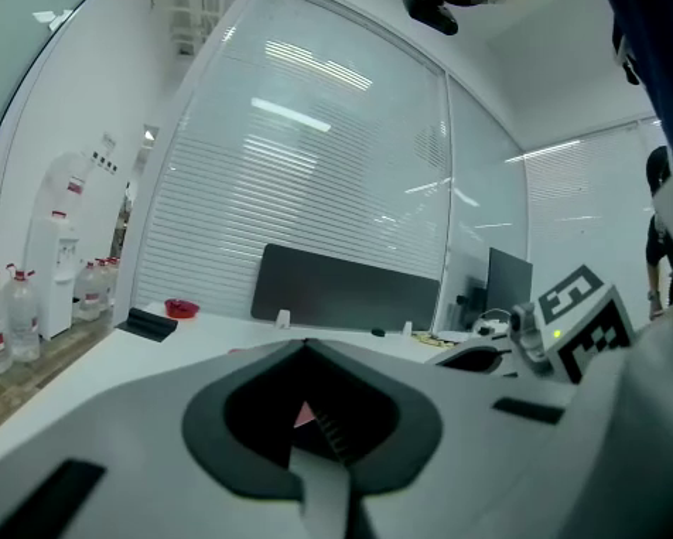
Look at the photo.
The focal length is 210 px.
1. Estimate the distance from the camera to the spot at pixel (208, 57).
approximately 46.2 cm
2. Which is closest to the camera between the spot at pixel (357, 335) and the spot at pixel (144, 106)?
the spot at pixel (357, 335)
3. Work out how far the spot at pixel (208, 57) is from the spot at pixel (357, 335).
approximately 118.1 cm
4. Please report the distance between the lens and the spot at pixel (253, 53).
approximately 54.4 cm
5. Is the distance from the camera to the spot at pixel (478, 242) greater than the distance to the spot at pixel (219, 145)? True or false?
true
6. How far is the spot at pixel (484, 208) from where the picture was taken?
approximately 123.2 cm
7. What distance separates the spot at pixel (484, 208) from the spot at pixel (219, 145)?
approximately 149.5 cm
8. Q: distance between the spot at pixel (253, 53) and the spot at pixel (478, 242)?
approximately 151.4 cm
